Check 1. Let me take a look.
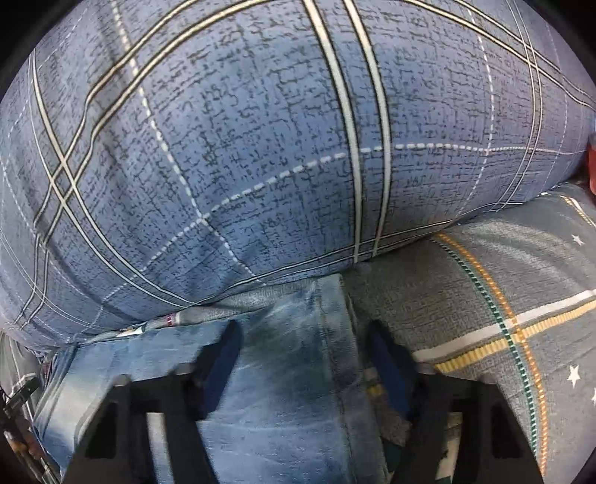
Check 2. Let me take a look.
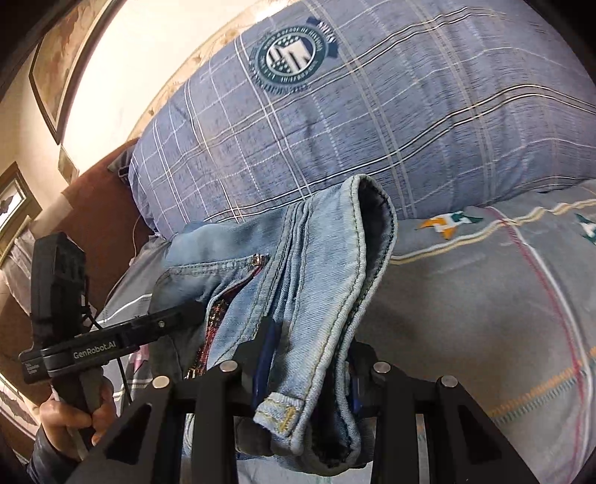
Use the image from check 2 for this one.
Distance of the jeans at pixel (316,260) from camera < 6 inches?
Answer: yes
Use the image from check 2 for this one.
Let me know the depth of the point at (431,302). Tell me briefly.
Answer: Approximately 8.0 inches.
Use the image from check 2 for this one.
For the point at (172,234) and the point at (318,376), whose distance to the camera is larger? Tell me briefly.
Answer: The point at (172,234).
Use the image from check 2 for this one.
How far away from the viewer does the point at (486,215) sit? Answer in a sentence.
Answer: I'd say 9.5 inches.
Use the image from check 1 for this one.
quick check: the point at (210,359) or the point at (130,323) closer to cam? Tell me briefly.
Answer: Looks like the point at (210,359).
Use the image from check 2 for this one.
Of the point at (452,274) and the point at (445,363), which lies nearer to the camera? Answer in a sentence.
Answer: The point at (445,363) is closest.
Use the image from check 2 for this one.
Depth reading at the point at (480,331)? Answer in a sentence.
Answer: That's 6.0 inches.
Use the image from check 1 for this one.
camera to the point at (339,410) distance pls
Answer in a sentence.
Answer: The point at (339,410) sits about 3.8 inches away.
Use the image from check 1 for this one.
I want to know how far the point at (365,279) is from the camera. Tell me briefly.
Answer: Close to 5.7 inches.
